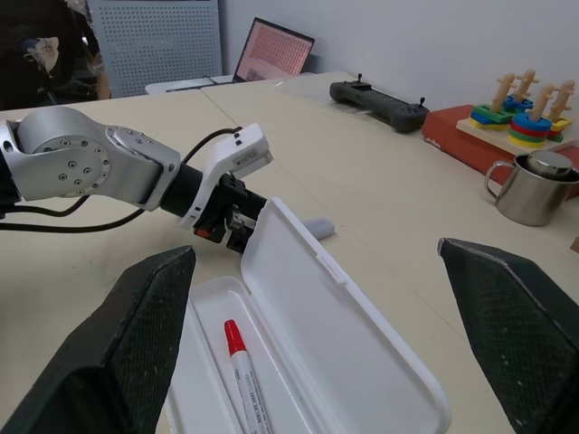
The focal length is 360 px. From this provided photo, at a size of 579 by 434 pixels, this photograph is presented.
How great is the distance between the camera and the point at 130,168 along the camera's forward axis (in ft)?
0.936

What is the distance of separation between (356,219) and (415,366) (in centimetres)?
27.7

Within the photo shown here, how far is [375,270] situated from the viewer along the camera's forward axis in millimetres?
377

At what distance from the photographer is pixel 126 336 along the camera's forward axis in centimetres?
6.1

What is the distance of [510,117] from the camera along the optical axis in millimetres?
531

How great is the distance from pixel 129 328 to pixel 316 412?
0.228 m

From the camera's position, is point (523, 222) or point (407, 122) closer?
point (523, 222)

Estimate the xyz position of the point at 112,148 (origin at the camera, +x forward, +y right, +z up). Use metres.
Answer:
(0.270, -0.131, 0.052)

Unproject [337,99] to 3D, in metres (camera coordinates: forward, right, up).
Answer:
(0.751, 0.111, 0.251)

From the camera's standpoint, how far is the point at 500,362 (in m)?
0.074

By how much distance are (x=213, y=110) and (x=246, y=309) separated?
0.492 m

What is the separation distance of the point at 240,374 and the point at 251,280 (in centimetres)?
9.0

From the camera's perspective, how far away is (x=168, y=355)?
3.08 inches

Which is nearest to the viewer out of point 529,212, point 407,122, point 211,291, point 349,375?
point 349,375

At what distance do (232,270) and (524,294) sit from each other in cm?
31.0

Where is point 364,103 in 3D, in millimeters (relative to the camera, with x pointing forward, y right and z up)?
(720, 160, 231)

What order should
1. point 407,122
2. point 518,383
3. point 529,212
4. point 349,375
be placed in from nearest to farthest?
point 518,383 → point 349,375 → point 529,212 → point 407,122

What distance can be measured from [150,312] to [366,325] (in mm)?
170

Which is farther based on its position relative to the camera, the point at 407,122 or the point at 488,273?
the point at 407,122

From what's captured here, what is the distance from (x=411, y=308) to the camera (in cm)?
33.9

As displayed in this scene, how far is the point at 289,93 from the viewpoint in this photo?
31.07 inches

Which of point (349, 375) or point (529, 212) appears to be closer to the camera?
point (349, 375)

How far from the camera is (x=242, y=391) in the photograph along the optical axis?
25.8cm
